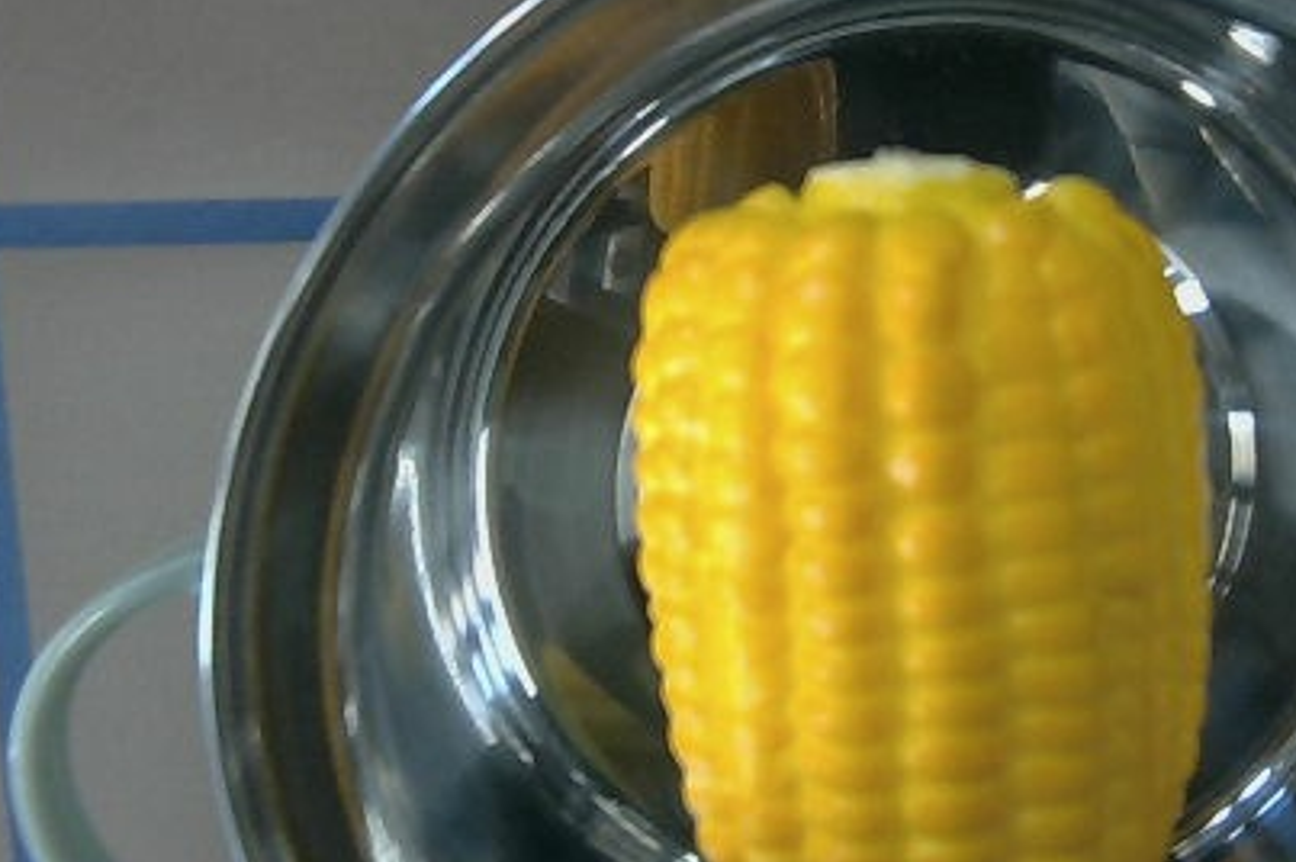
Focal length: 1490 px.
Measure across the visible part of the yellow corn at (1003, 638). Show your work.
Actual size: about 4.8 cm
Opposite edges: (654, 638), (1207, 638)
Size in pixels = 1207 - 654 = 553 px
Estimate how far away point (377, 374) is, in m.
0.217
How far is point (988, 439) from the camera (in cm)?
11.6
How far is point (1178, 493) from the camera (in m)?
0.126
